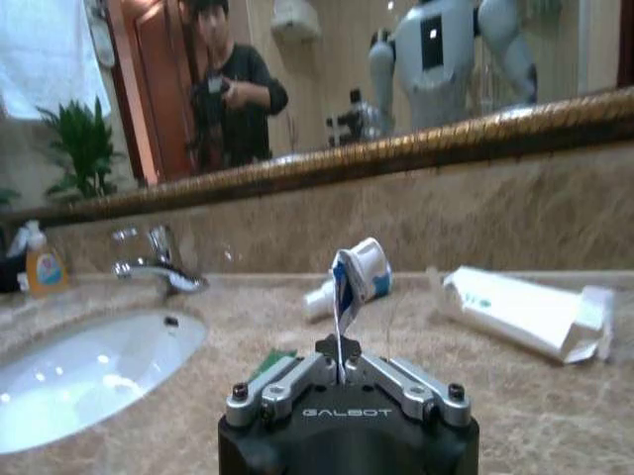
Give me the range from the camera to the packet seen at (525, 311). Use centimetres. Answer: around 33.6 cm
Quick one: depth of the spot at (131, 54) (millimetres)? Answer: around 2438 mm
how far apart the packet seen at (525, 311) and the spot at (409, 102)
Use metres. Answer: around 1.006 m
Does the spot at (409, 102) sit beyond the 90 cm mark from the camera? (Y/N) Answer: Y
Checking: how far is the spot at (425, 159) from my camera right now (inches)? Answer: around 19.9 in
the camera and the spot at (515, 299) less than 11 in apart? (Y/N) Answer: N
